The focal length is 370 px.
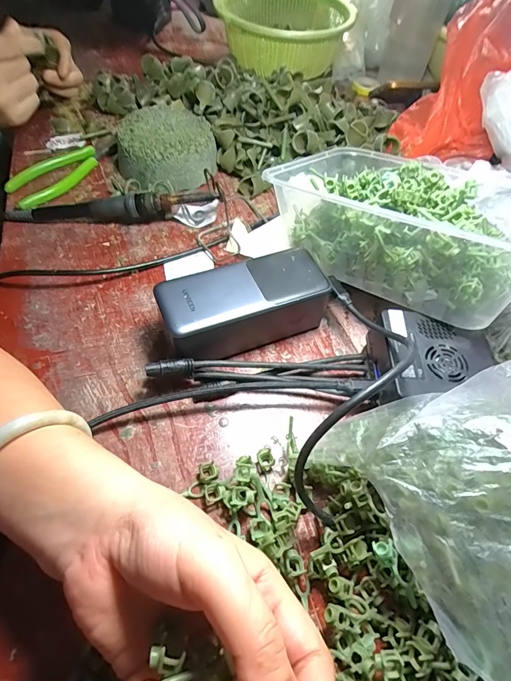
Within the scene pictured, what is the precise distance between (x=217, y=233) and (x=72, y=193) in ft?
0.530

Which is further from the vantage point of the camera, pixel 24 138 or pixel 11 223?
pixel 24 138

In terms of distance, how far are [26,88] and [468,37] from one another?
0.453 m

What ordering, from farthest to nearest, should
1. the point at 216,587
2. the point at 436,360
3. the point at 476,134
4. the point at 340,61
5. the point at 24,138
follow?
the point at 340,61 → the point at 24,138 → the point at 476,134 → the point at 436,360 → the point at 216,587

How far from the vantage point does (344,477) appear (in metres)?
0.226

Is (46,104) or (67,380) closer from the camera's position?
(67,380)

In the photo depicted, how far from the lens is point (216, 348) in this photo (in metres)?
0.294

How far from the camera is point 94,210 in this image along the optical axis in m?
0.362

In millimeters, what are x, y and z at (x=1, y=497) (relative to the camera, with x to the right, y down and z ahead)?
(-125, 77, 185)

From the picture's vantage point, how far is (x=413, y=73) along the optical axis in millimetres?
586

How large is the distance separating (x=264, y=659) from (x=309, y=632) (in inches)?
1.68

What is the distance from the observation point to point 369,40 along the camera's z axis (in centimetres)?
60.1

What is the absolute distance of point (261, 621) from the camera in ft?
0.442

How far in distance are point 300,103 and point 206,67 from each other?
0.151 meters

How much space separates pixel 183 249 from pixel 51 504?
25.6 cm

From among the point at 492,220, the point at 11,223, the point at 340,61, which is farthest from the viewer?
the point at 340,61

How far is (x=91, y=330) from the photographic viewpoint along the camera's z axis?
308mm

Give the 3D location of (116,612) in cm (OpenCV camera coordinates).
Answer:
(-6.0, 11.8, 16.2)

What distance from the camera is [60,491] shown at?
182 millimetres

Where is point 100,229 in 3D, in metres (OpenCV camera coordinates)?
(-0.155, -0.111, 0.373)

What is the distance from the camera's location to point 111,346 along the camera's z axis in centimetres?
30.2

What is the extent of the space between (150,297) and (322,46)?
0.480m

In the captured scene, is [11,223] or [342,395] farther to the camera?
[11,223]
